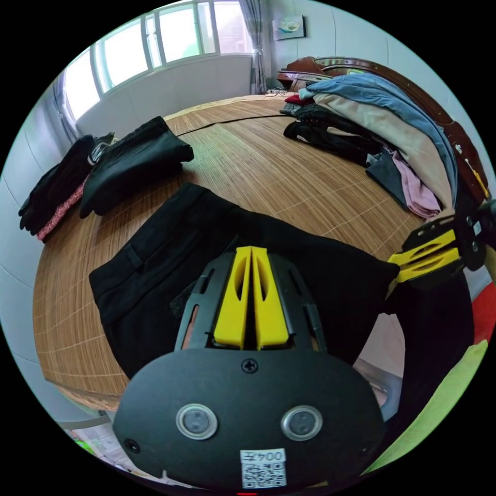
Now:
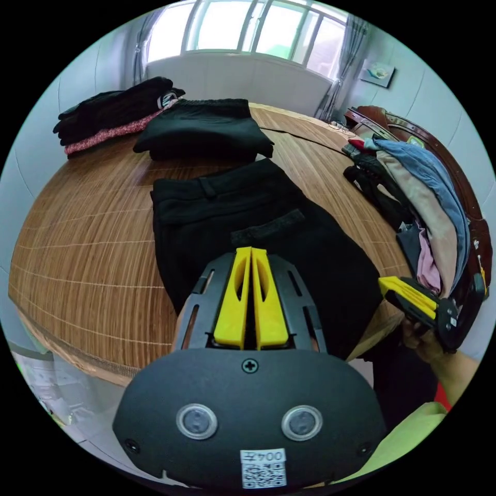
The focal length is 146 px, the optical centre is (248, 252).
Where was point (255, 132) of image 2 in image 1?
[169, 144]
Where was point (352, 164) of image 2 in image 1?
[292, 120]
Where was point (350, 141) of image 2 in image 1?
[286, 100]
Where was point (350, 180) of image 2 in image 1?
[292, 137]
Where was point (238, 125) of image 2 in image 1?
[155, 145]
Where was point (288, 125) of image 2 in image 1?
[219, 114]
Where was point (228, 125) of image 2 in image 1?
[145, 151]
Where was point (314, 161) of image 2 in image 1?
[247, 138]
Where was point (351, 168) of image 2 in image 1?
[291, 125]
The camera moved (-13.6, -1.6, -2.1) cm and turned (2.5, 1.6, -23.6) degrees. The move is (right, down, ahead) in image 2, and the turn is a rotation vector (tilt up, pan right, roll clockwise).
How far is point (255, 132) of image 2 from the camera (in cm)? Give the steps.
In image 1: (169, 144)
Lens distortion: too large to triangulate
Depth ≈ 39.9 cm
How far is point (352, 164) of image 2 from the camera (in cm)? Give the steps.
In image 1: (292, 120)
Lens distortion: too large to triangulate
Depth ≈ 74.9 cm
